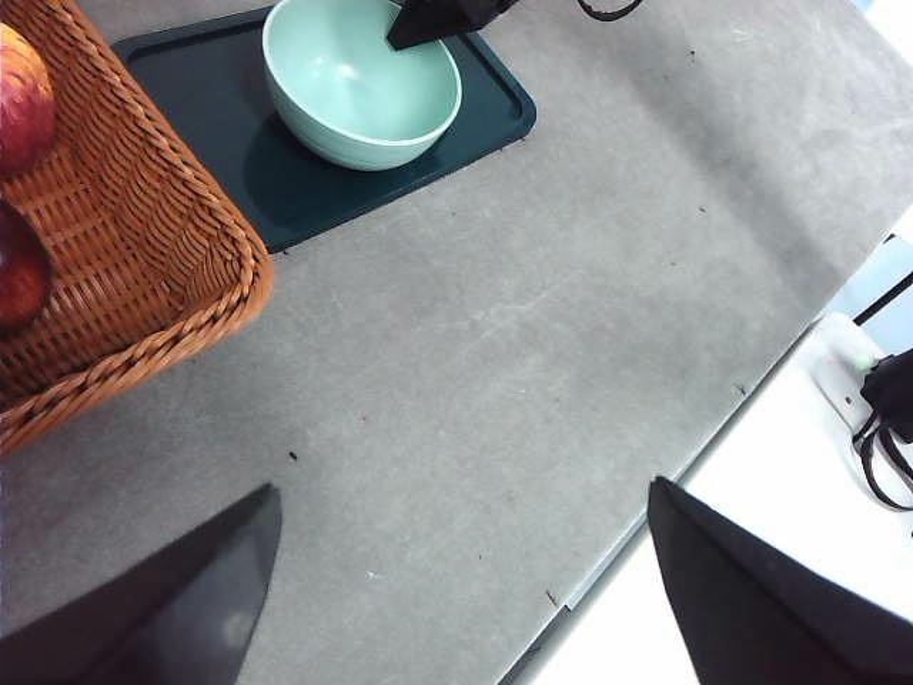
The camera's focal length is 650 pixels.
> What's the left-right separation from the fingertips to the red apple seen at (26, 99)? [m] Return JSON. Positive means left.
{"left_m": 0.199}
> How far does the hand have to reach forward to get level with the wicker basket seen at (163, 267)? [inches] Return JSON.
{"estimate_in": 8.8}
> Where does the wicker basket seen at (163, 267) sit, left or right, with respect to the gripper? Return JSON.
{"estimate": "left"}
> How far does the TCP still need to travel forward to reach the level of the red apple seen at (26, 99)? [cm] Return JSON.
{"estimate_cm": 20.6}
